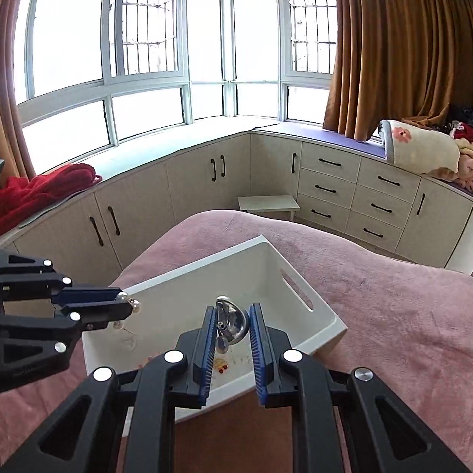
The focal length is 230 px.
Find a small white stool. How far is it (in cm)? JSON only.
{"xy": [268, 205], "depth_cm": 137.3}
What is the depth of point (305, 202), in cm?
141.5
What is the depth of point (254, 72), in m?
1.636
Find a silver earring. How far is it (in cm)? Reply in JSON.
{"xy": [231, 322], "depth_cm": 12.0}
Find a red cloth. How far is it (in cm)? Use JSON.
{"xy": [41, 193], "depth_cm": 57.6}
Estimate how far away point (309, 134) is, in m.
1.264
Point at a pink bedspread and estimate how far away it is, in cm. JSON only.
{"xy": [405, 322], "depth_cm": 29.6}
